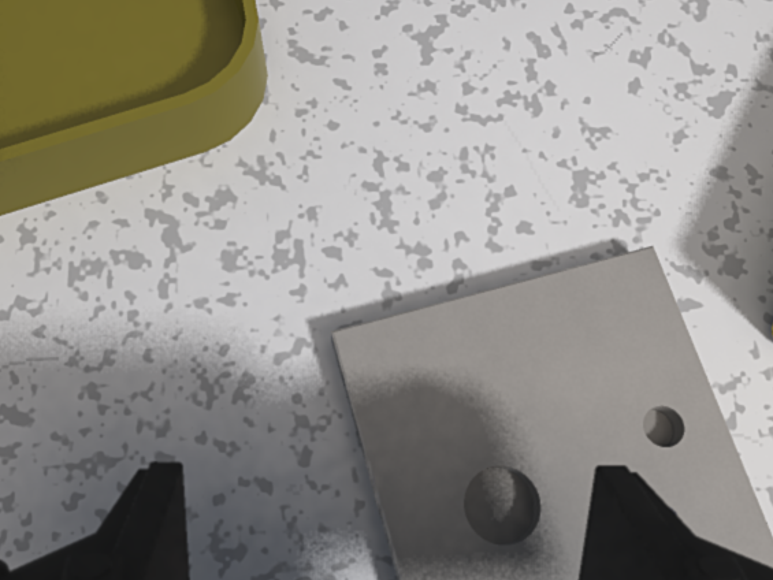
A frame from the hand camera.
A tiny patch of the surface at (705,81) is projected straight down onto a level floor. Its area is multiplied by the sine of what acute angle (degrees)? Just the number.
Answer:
90
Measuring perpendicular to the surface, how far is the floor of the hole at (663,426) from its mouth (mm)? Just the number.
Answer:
6
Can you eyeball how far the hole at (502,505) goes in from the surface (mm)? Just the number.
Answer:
6
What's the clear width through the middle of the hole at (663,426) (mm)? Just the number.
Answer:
9
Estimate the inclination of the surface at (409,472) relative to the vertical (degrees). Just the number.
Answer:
90
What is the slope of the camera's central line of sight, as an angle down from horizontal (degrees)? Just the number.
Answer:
73
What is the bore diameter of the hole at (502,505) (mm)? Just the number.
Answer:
15
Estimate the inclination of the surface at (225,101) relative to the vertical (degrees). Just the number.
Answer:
0
